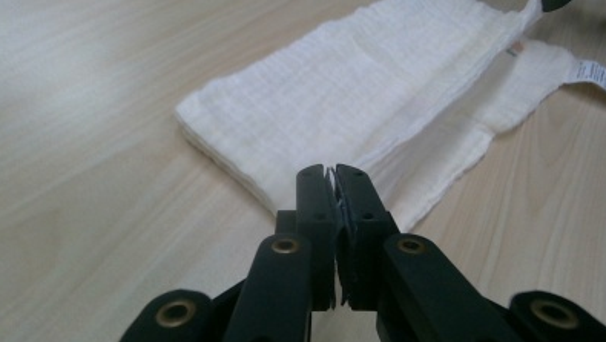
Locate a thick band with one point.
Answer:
(372, 86)

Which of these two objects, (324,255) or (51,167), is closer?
(324,255)

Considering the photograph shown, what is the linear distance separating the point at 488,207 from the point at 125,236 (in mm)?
181

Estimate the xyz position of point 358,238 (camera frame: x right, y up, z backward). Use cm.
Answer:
(1.3, -1.6, -7.8)

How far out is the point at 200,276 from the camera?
13.7cm

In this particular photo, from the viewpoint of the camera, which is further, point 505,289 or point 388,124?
point 388,124

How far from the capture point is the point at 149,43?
0.726ft

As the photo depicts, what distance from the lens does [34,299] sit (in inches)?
4.87

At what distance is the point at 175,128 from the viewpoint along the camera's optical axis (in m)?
0.182

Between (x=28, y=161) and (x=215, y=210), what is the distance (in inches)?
3.70

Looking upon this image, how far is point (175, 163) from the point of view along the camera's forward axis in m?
0.169

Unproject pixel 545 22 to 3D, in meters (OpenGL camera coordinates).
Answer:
(0.232, 0.143, -0.320)

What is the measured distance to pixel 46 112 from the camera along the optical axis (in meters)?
0.176

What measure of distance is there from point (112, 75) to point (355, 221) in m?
0.188

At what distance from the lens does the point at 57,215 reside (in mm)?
144

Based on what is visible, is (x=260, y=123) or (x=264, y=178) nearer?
(x=264, y=178)

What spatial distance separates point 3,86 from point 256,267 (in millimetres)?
206

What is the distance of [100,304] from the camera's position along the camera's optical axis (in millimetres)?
126
